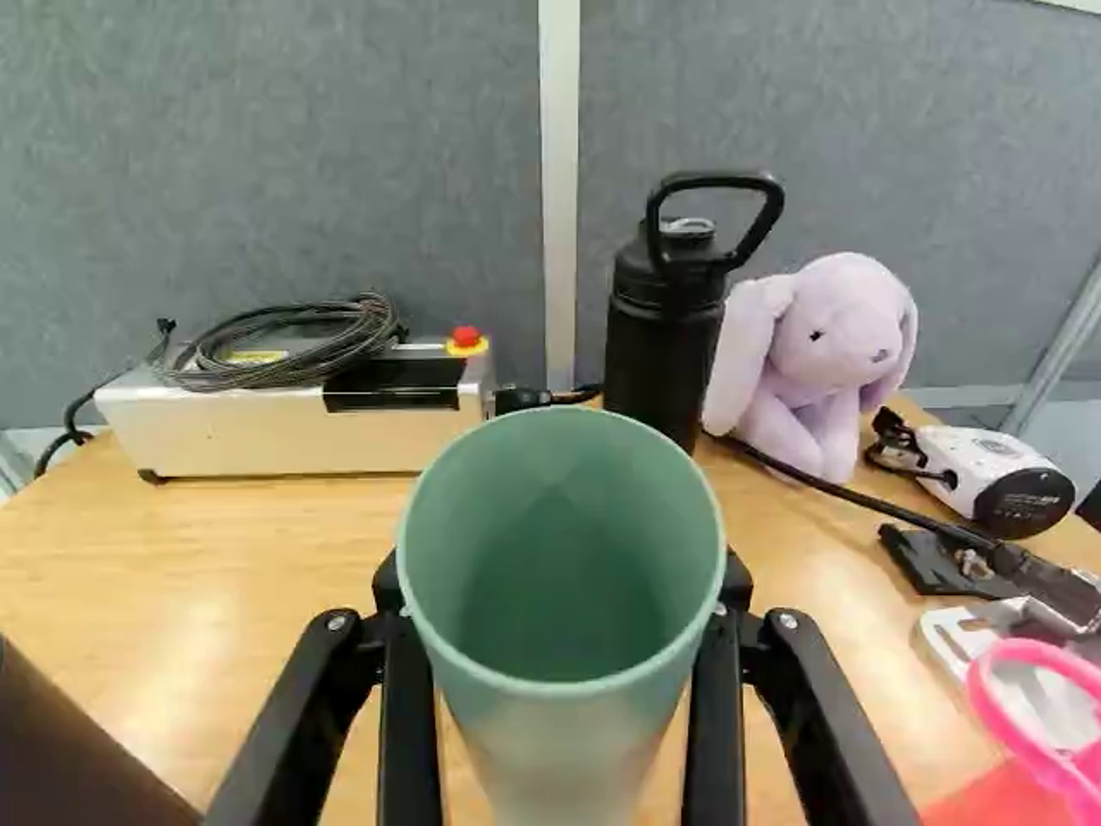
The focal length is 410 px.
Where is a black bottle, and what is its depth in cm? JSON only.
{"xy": [671, 271], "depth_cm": 21.4}
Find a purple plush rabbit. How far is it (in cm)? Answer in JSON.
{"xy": [816, 343], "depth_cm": 35.7}
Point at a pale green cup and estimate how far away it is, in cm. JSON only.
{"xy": [559, 541], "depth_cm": 15.1}
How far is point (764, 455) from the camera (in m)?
0.428
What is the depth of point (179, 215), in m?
0.466
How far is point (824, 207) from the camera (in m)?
0.526
